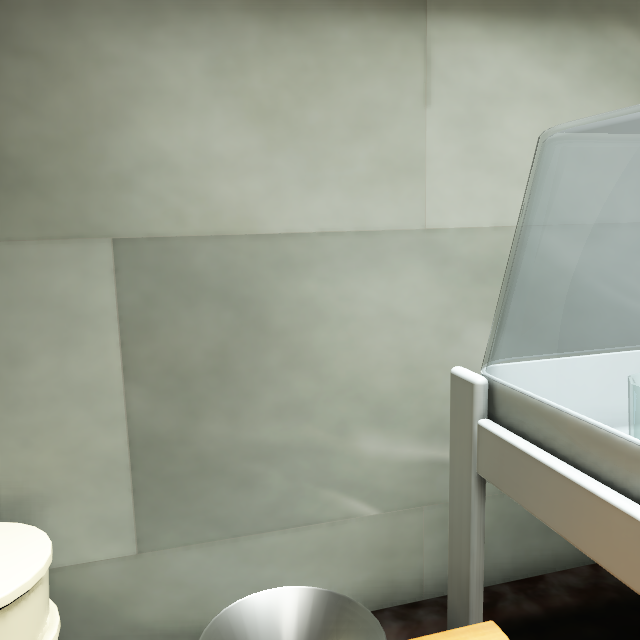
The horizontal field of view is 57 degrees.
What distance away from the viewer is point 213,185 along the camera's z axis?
531 millimetres

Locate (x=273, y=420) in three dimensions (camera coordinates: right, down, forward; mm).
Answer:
(-46, 99, 581)

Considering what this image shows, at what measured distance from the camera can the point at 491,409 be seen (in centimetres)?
51.0

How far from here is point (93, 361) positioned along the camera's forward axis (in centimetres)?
52.6

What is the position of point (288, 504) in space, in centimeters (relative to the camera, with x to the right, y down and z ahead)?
(-3.2, 18.8, 59.9)

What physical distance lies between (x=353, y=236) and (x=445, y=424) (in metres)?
0.228

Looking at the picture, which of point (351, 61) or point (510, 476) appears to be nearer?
point (510, 476)

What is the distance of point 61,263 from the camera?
19.93 inches

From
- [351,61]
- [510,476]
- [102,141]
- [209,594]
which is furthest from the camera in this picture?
[209,594]

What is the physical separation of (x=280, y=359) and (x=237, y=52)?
0.282m

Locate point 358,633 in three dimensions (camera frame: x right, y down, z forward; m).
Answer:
(0.033, 0.272, 0.511)

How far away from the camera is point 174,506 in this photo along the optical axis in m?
0.566

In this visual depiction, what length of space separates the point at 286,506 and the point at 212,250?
0.268 m

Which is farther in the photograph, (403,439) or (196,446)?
(403,439)

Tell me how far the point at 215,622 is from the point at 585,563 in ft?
1.531

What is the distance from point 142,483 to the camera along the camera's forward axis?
55.4 cm

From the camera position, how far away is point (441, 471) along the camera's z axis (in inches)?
25.32

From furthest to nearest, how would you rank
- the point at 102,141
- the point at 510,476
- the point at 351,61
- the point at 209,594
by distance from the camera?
the point at 209,594 > the point at 351,61 > the point at 102,141 > the point at 510,476

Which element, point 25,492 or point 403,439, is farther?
point 403,439

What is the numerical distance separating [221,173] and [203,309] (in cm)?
12.5

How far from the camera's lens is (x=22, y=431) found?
0.518 metres

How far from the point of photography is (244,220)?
0.544 meters

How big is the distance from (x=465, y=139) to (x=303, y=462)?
0.364m
